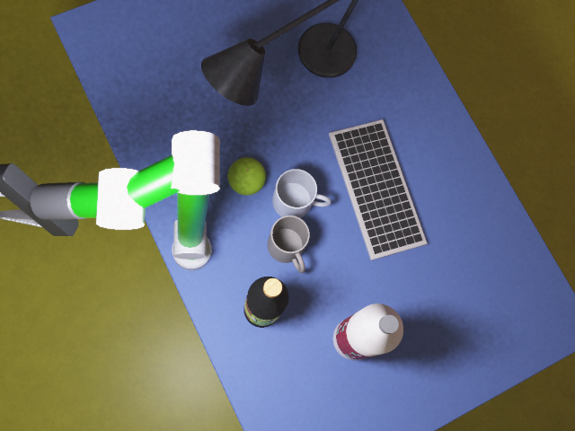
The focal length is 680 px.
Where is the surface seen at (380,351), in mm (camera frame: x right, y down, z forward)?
(161, 236, 1176)

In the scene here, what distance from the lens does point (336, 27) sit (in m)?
1.581

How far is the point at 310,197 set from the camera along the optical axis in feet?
4.848

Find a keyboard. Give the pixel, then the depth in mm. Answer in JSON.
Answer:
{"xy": [377, 189], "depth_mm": 1489}

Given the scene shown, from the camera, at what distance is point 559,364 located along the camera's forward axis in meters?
2.250

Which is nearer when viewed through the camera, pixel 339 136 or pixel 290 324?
pixel 290 324

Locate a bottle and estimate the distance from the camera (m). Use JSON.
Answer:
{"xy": [368, 332], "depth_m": 1.158}

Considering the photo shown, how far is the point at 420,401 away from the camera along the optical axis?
4.584ft

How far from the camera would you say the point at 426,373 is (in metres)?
1.414

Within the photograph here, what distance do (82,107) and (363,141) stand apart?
1202 mm

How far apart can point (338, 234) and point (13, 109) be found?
1381 mm

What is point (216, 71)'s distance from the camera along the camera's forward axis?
1.247 meters

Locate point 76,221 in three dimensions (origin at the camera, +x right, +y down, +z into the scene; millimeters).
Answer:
(-319, 9, 1025)

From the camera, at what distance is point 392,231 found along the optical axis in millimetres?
1470

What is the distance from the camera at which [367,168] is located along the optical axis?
4.930ft

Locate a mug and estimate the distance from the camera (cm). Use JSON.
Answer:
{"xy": [296, 194], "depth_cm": 148.2}

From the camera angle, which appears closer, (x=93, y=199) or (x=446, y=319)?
(x=93, y=199)

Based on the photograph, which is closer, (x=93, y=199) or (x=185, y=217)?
(x=93, y=199)

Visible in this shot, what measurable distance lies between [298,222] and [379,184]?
0.743 feet

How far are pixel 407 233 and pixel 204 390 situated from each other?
97.4 centimetres
